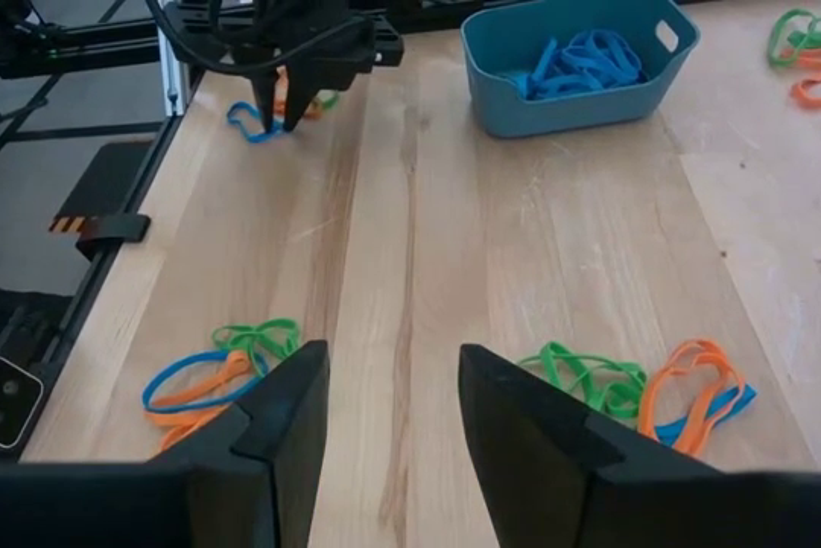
Query: How far away is the teal basket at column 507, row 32 from the hand's fingertips? Answer in a sentence.
Result: The fingertips are 15.3 inches from the teal basket.
